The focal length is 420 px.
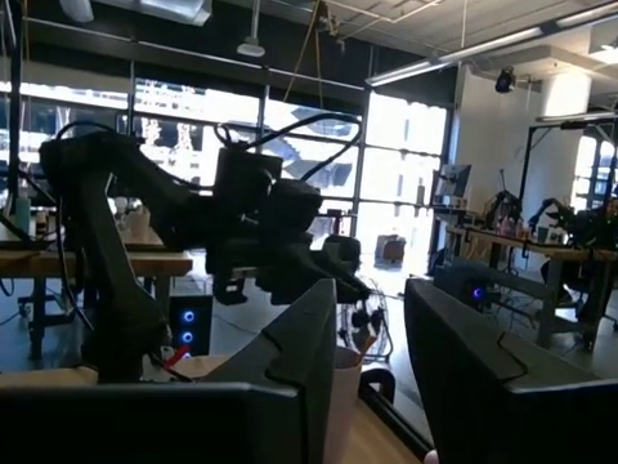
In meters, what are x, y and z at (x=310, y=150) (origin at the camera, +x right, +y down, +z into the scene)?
(0.031, -0.984, 5.043)

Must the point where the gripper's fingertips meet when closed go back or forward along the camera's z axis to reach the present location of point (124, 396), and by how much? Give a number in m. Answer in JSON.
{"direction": "back", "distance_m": 0.072}

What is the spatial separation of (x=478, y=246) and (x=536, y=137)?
4.913ft

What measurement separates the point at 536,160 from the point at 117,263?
4793mm

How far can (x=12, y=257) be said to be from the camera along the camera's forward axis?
4.648 feet

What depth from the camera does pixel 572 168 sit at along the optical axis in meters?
4.61

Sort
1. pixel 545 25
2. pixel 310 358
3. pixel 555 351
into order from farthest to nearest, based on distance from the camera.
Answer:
pixel 555 351
pixel 545 25
pixel 310 358

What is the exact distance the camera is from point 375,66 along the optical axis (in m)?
5.16

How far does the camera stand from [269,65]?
4.78 metres

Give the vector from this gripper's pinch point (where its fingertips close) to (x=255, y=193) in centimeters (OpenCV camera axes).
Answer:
(-7.5, -5.8, 34.2)

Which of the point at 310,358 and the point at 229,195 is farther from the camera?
the point at 229,195

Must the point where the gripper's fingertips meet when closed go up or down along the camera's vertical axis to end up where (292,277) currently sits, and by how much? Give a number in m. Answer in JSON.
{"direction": "down", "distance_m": 0.024}

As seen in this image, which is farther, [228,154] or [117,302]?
[117,302]

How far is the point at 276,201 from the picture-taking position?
43.2 centimetres

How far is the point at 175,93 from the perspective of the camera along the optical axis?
4542mm

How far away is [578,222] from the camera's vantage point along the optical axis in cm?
322.8

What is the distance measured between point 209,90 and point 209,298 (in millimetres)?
3065

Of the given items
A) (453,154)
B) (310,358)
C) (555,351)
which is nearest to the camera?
(310,358)

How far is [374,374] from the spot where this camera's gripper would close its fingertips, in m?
0.65

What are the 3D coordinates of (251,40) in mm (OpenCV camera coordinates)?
(-567, -1914, 4208)

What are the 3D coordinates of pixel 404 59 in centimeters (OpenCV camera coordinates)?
(123.2, -220.3, 525.3)

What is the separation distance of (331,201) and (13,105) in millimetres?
3480

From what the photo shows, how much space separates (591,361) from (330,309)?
143.41 inches

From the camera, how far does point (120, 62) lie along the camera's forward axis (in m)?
4.33

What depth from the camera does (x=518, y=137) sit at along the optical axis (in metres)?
5.33

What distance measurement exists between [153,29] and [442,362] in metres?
5.02
